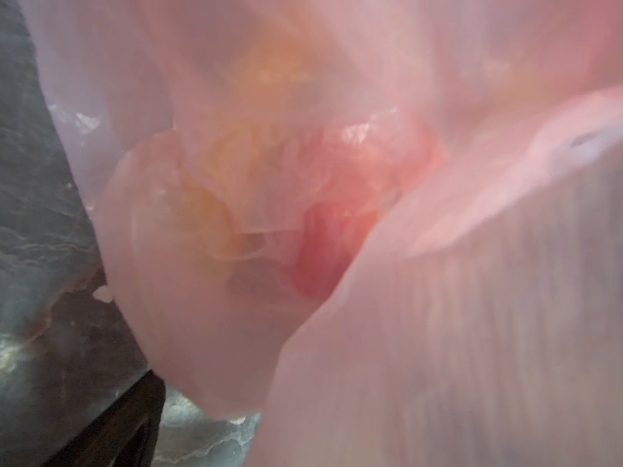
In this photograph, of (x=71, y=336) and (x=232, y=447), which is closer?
(x=71, y=336)

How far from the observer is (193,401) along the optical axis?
109mm

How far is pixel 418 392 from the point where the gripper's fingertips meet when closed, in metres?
0.048

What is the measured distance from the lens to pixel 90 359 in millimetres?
90

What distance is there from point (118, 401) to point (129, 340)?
0.095ft

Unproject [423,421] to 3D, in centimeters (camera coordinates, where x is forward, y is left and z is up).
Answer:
(9.3, -3.7, -5.9)

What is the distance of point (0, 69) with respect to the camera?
75 mm

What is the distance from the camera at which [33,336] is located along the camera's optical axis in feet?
0.268

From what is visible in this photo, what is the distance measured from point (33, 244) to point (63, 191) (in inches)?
0.74

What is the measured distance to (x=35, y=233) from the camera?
8.1cm

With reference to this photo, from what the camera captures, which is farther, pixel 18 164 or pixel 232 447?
pixel 232 447

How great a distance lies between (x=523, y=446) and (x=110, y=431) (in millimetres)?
158

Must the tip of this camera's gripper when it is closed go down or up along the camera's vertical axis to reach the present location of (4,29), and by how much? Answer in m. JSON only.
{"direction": "up", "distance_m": 0.111}

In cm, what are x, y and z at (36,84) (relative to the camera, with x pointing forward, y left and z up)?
(8.0, 9.2, 4.6)

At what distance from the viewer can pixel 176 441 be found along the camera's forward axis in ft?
0.350

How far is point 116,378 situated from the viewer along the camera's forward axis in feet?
0.311

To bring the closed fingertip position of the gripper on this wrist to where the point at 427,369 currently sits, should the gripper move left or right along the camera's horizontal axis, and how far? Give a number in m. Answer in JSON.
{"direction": "right", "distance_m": 0.056}

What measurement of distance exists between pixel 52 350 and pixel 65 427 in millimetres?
27

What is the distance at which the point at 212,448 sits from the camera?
0.115 metres

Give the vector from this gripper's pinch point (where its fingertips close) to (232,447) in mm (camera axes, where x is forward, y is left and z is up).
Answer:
(25, 28, -42)

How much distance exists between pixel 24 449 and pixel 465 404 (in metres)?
0.168

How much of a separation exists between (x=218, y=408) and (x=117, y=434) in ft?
0.174

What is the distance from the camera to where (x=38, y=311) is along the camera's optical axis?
8.2 cm

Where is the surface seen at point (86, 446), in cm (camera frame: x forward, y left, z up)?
(5.9, 5.4, -4.8)
